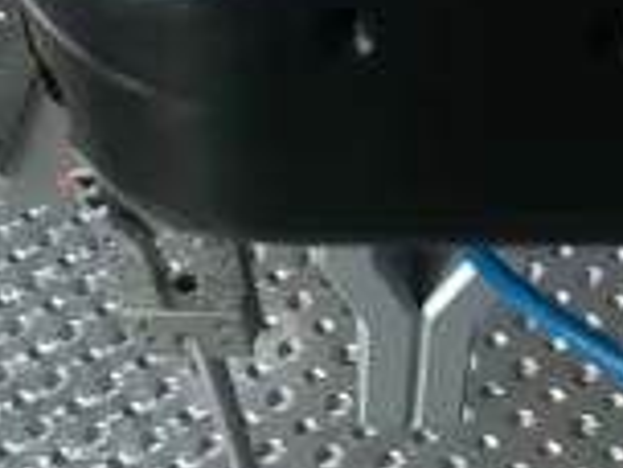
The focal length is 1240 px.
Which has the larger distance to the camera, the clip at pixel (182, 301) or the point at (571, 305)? the point at (571, 305)
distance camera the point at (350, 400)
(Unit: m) 0.414 m
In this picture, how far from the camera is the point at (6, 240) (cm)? 47.4 cm
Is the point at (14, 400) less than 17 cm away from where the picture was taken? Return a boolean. false
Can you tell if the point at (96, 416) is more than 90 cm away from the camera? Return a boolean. false
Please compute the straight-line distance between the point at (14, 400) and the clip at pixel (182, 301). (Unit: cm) 15.8 cm
